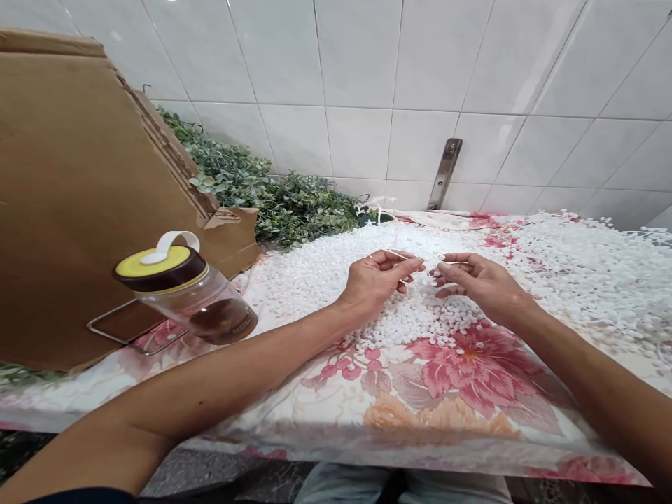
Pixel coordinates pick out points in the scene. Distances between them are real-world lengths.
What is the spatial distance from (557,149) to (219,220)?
746mm

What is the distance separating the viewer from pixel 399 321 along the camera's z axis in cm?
32.4

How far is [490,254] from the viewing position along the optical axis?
0.43 meters

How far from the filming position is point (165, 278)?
0.25 meters

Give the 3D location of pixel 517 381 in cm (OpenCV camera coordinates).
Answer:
(22.6, 21.4, 24.6)

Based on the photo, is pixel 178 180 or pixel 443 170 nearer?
pixel 178 180

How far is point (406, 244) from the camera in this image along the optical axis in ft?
1.42

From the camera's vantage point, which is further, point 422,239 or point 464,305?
point 422,239

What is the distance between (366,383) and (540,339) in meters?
0.21

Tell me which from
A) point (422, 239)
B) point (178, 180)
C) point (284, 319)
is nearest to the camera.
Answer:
point (178, 180)

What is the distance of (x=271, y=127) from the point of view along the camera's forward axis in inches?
22.03

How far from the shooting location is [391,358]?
0.958 feet

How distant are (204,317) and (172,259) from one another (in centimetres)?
14.7

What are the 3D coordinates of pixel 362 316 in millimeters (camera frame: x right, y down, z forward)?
(33, 102, 268)

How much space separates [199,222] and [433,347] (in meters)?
0.41

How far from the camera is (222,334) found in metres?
0.33

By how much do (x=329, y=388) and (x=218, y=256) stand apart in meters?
0.31

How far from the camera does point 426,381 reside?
0.26m

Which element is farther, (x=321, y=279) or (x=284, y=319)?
(x=321, y=279)

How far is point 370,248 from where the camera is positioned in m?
0.44

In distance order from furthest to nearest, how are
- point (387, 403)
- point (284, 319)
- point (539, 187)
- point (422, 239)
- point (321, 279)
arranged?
point (539, 187) > point (422, 239) > point (321, 279) > point (284, 319) > point (387, 403)

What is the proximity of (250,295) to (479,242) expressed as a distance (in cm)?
51.3

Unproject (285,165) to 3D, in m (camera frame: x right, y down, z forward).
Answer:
(-0.125, -0.300, 0.625)
